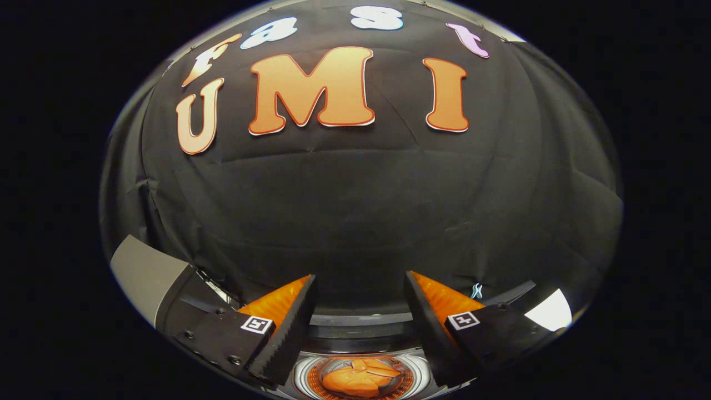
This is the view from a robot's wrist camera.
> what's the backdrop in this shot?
wrinkled black cloth
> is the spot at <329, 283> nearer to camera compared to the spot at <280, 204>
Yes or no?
No
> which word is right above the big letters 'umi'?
the word 'fast' is right above 'umi'.
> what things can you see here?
there are cut-out letters on black cloth, two black and orange gripper fingers with square markers, and a round orange-brown thing at the bottom edge.
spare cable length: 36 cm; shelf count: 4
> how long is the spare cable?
36 cm
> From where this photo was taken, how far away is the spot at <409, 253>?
It's roughly 652 millimetres from the lens.
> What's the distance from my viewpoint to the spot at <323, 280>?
Somewhere near 695 millimetres.
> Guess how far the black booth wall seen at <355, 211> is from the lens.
I'd estimate 565 millimetres.
